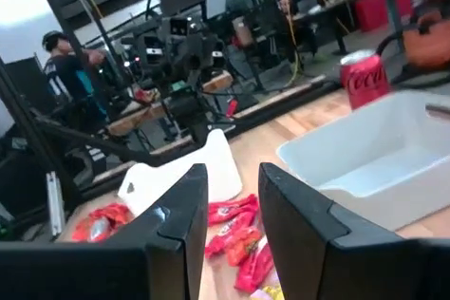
what's the side-to-side gap from the fingers to the red candy packet at column 255, row 268 -> 3.6 centimetres right
I need the approach-axis distance from the fingertips to the red candy packet at column 255, row 268. -> approximately 15.7 centimetres
